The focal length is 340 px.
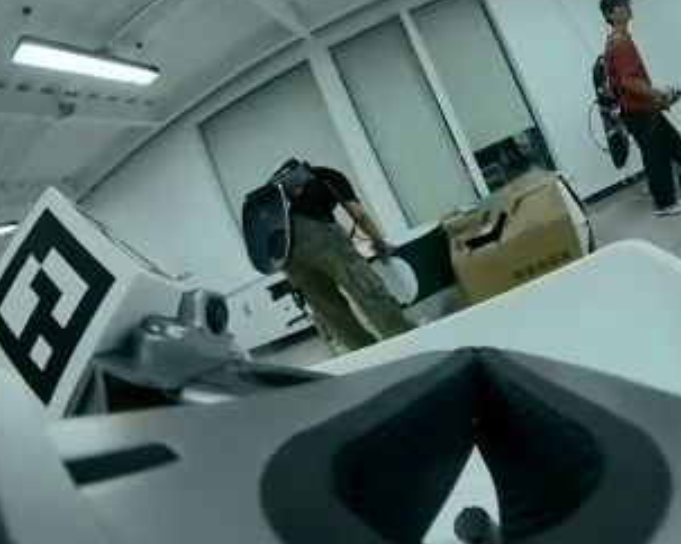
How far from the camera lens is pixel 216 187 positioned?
3.946 meters

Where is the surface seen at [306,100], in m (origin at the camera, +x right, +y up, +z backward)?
(-0.448, 1.764, -3.430)

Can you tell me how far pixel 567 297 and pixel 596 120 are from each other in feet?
9.394

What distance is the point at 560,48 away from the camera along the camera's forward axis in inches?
92.16

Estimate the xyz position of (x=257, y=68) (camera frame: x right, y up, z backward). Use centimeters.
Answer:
(-104.2, 211.2, -345.1)

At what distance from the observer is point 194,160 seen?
395.4 cm

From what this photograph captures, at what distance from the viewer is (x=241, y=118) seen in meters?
3.746

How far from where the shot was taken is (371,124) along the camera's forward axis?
334.5 centimetres

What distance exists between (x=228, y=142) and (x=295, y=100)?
96.0 centimetres

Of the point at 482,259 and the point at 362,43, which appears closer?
the point at 482,259

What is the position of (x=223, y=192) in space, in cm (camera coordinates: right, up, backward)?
(-136.4, 85.5, -402.3)

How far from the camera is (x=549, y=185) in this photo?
161.9 cm

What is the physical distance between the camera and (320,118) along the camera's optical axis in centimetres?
344.0

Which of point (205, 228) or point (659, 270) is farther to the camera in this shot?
point (205, 228)

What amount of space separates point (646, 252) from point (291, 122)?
3576 millimetres

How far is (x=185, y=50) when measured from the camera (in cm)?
291.1

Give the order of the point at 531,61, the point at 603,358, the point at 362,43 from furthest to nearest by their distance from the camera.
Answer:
the point at 362,43 → the point at 531,61 → the point at 603,358

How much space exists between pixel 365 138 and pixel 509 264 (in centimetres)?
216.6

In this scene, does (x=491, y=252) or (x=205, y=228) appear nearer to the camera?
(x=491, y=252)

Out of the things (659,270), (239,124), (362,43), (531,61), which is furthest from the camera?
(239,124)

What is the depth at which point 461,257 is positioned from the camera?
75.99 inches

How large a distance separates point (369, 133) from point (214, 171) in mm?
1862

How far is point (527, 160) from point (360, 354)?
9.295 ft
